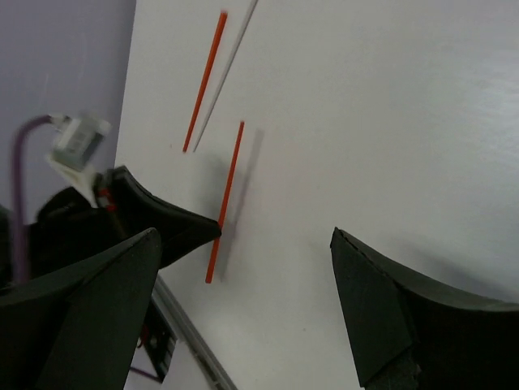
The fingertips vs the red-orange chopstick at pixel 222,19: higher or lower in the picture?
lower
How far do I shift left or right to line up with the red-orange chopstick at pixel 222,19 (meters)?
0.041 left
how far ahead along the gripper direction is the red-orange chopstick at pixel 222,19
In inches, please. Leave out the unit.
13.1
